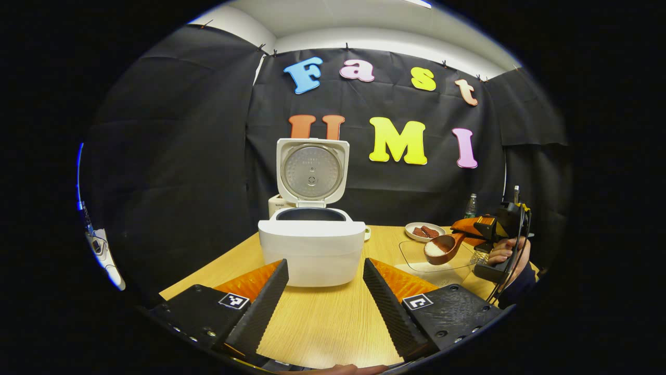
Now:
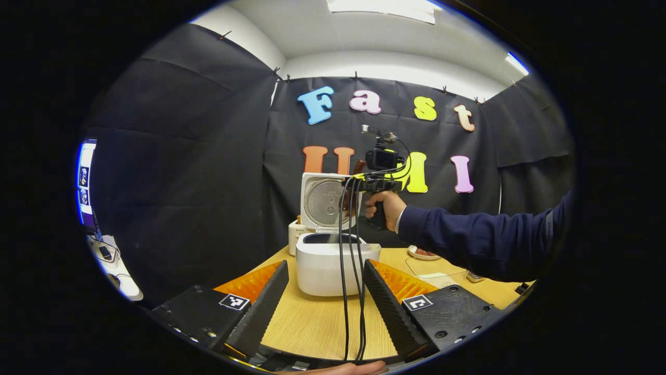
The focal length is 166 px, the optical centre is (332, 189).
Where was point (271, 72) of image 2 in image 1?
[256, 48]
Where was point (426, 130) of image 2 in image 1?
[425, 100]
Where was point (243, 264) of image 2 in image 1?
[229, 246]
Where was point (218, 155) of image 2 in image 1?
[197, 132]
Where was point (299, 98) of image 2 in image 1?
[286, 69]
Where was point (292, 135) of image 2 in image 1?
[278, 105]
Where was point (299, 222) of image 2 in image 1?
[280, 195]
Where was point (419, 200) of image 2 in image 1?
[417, 173]
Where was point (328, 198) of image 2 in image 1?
[308, 166]
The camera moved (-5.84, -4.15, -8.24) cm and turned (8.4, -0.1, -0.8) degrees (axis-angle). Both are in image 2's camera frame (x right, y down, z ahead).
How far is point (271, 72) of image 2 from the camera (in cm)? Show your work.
Same point in image 1: (256, 48)
Lens distortion: too large to triangulate
Depth ~ 82.9 cm
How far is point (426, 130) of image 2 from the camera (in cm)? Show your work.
Same point in image 1: (425, 100)
Lens distortion: too large to triangulate
Depth ~ 89.8 cm
